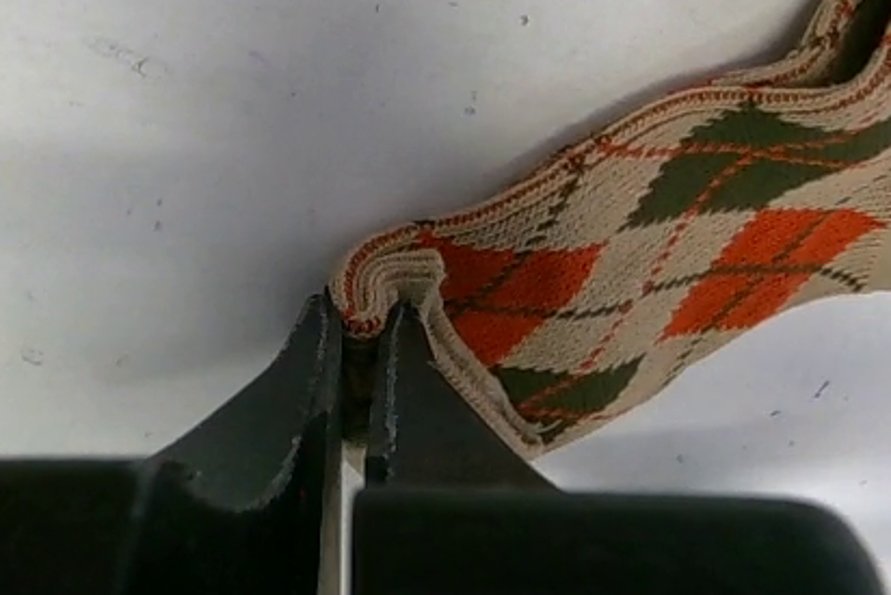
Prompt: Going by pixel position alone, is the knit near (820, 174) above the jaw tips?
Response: yes

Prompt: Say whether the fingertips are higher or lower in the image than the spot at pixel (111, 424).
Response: higher

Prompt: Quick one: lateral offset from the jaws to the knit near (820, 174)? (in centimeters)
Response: right by 8.9 centimeters

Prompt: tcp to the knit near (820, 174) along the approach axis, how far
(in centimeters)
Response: 3.4 centimeters

